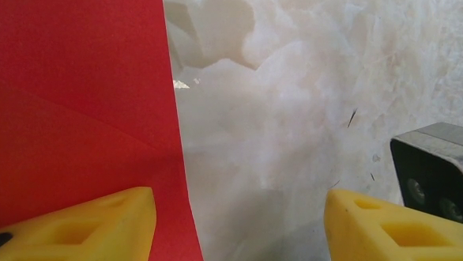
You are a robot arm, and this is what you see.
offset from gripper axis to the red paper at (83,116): left 4.0 cm, then up 3.1 cm
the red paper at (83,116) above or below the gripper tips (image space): above
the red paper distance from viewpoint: 7.9 cm
